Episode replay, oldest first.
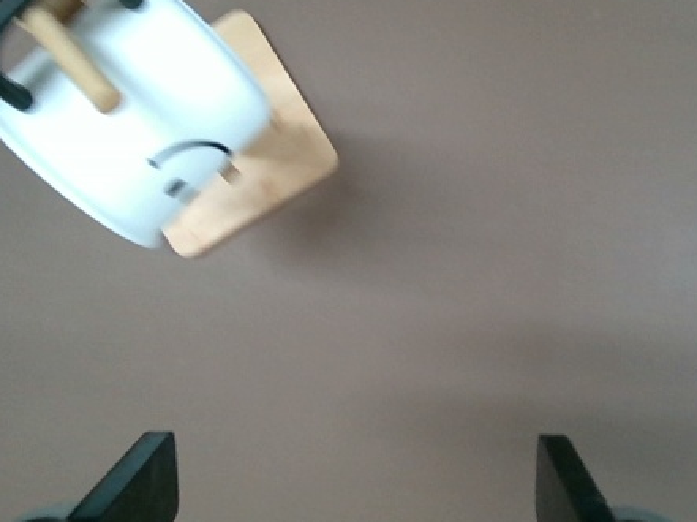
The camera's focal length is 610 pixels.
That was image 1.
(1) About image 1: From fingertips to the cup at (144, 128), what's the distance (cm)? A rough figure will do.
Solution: 16 cm
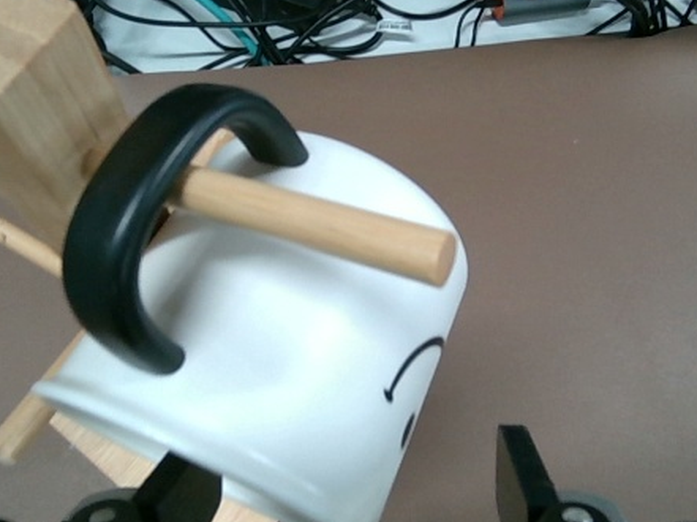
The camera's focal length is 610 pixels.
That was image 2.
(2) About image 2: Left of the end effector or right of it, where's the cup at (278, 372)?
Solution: Left
